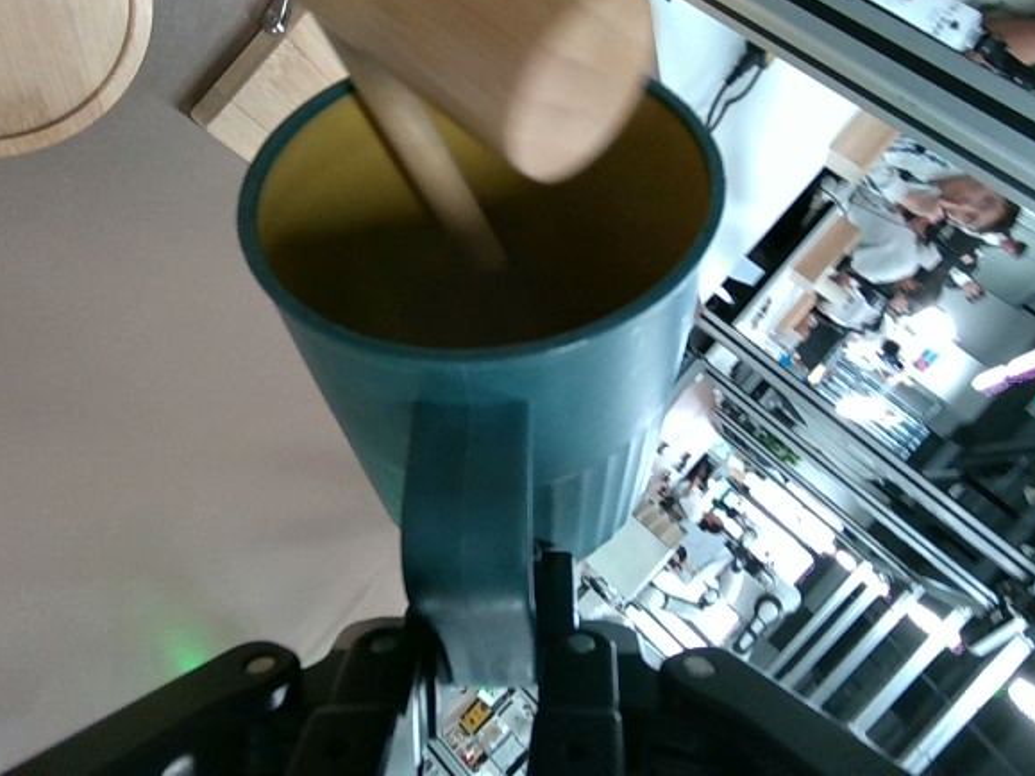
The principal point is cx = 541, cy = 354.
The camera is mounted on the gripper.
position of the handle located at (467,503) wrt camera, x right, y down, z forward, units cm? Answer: (-1.0, 2.1, 9.7)
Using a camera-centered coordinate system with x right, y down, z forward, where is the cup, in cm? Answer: (-0.7, 0.7, 10.2)
